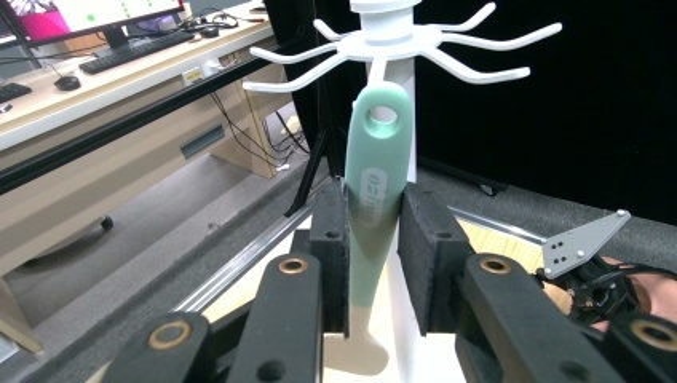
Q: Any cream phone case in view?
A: No
Q: At which pixel can you see a small utensil, and how far away, in millimetres? Not visible? Then just say unknown.
A: column 376, row 181, 101 mm
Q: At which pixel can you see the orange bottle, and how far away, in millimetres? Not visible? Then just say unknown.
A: unknown
Q: How much distance separates the camera from the surface at column 29, row 112 in millimetres? Answer in a sentence.
A: Its depth is about 1026 mm.
